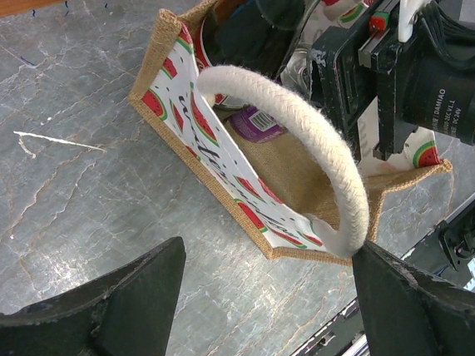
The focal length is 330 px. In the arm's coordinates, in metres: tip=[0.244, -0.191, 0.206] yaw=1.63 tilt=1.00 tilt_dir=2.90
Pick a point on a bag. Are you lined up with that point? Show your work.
Bag: pixel (261, 189)
Spot straight below the gripper: (187, 229)
Offset right in the picture ≈ 0.021 m
Offset up in the picture ≈ 0.029 m
Picture right, in the arm's axes = (cos(yaw), sin(yaw)) = (cos(1.63), sin(1.63)) = (-0.059, 0.998)
Picture up, in the arm's axes = (-sin(yaw), cos(yaw)) = (-0.998, -0.059)
Move = offset right × picture right + offset up × picture up = 0.021 × (-0.059, 0.998) + 0.029 × (-0.998, -0.059) = (-0.030, 0.019) m
New position = tip + move = (0.244, -0.191) + (-0.030, 0.019) = (0.214, -0.172) m
Length of the move = √((-0.030)² + 0.019²) = 0.036 m
Lined up (within 0.02 m)? 0.036 ≥ 0.02, so no
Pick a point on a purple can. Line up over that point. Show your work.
Purple can: pixel (254, 125)
Spot straight below the gripper: (187, 229)
Offset right in the picture ≈ 0.055 m
Offset up in the picture ≈ 0.100 m
Picture right, in the arm's axes = (cos(yaw), sin(yaw)) = (cos(1.63), sin(1.63)) = (-0.059, 0.998)
Picture up, in the arm's axes = (-sin(yaw), cos(yaw)) = (-0.998, -0.059)
Move = offset right × picture right + offset up × picture up = 0.055 × (-0.059, 0.998) + 0.100 × (-0.998, -0.059) = (-0.103, 0.049) m
New position = tip + move = (0.244, -0.191) + (-0.103, 0.049) = (0.141, -0.142) m
Length of the move = √((-0.103)² + 0.049²) = 0.114 m
Already lined up (within 0.02 m)? 0.114 ≥ 0.02, so no
